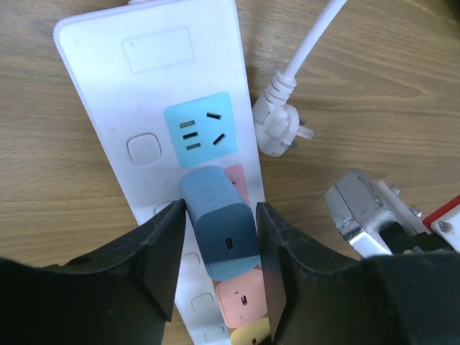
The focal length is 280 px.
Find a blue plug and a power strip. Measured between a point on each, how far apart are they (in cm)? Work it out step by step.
Blue plug: at (221, 215), depth: about 12.4 cm
Power strip: at (155, 67), depth: about 12.0 cm
Gap in the image plane: about 7.0 cm
Depth gap = 12.4 - 12.0 = 0.4 cm
Total distance = sqrt(gap in the image plane^2 + depth gap^2) = sqrt(7.0^2 + 0.4^2) = 7.0 cm
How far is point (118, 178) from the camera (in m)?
0.138
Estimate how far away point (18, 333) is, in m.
0.039
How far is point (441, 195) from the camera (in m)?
0.296
